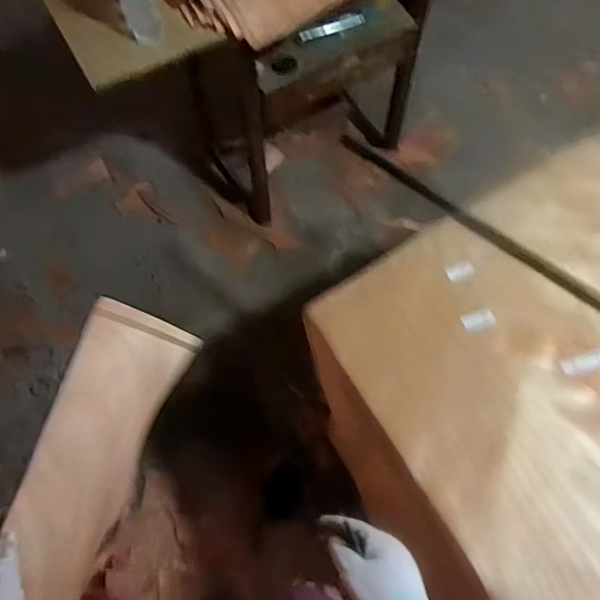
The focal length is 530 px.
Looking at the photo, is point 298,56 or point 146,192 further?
point 146,192

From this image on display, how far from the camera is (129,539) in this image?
1.349 metres

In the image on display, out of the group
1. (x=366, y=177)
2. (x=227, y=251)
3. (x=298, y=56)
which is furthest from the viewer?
(x=227, y=251)

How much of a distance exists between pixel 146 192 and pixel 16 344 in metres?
0.707

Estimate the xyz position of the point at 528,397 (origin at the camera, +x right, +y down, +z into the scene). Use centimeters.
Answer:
(28.9, 12.4, 67.7)

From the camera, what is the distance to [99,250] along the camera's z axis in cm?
187.9

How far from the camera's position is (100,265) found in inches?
73.85

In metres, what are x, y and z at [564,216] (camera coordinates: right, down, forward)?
(0.382, -0.120, 0.795)

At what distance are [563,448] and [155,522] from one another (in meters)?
1.084

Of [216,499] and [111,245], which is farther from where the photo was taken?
[111,245]

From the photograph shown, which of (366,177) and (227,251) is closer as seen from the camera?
(366,177)

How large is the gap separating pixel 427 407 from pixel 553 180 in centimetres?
39.5

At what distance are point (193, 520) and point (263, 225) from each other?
3.063 feet

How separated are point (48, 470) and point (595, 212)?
0.773 m

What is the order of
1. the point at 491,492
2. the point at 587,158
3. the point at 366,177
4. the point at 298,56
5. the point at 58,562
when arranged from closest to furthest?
1. the point at 58,562
2. the point at 491,492
3. the point at 587,158
4. the point at 298,56
5. the point at 366,177

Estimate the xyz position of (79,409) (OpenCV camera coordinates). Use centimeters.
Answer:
(-20.4, 10.1, 47.2)

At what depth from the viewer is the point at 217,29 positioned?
1.132 metres

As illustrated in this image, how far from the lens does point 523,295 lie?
733mm

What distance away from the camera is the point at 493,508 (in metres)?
0.632

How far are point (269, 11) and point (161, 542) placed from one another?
1.283 m

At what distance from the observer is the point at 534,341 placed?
703 mm

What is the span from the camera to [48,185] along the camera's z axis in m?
1.886

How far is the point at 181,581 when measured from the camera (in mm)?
1267
